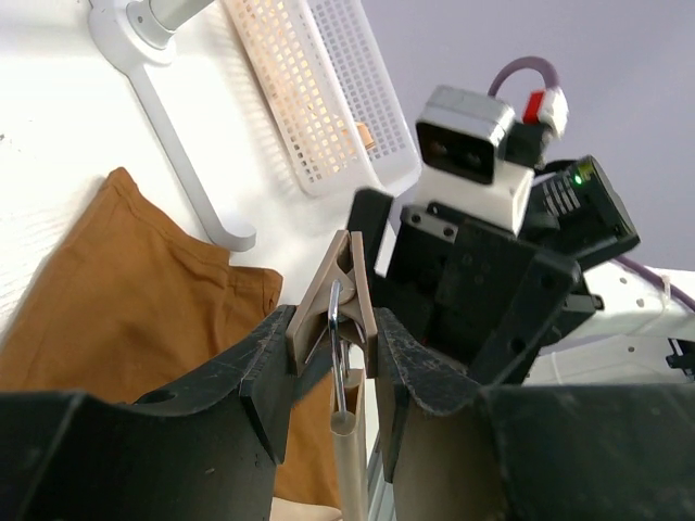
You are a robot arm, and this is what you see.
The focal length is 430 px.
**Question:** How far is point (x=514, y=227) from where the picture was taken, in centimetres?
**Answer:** 22.0 centimetres or so.

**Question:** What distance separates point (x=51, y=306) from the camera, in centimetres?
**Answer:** Maybe 22.7 centimetres.

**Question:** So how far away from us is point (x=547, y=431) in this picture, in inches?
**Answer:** 1.3 inches.

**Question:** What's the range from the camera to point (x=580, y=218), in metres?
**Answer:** Depth: 0.251 metres.

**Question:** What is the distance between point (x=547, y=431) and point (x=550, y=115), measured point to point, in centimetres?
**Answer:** About 20.2 centimetres apart.

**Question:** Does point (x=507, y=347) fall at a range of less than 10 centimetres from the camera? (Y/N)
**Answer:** N

